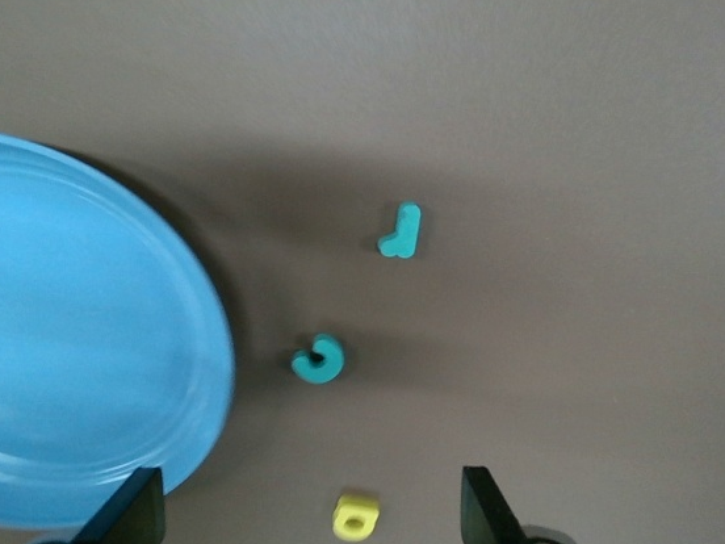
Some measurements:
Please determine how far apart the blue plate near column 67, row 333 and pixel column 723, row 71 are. 31.9 centimeters.
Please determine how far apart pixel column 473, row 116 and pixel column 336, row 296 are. 10.2 centimeters.
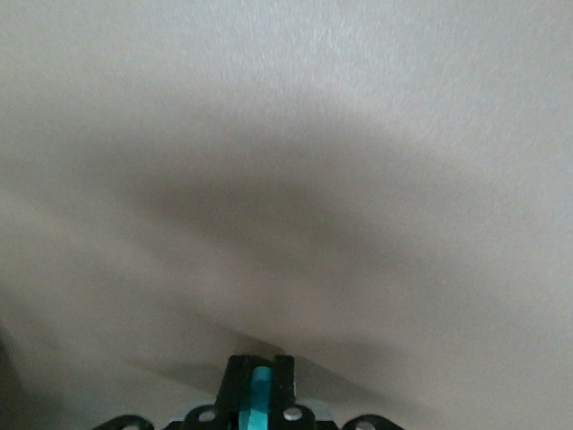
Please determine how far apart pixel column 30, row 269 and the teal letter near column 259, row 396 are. 9.0 centimeters.
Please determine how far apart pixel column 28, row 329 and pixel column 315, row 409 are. 10.8 centimeters.
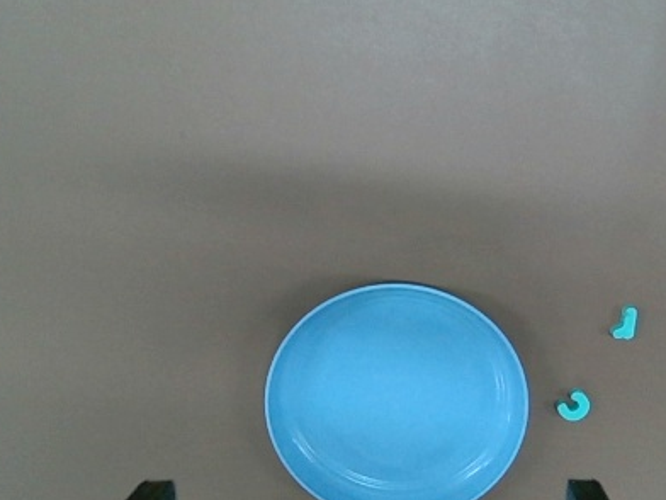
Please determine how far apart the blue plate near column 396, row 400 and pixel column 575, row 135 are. 24.1 centimeters.
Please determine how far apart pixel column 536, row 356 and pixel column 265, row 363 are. 20.9 centimeters.
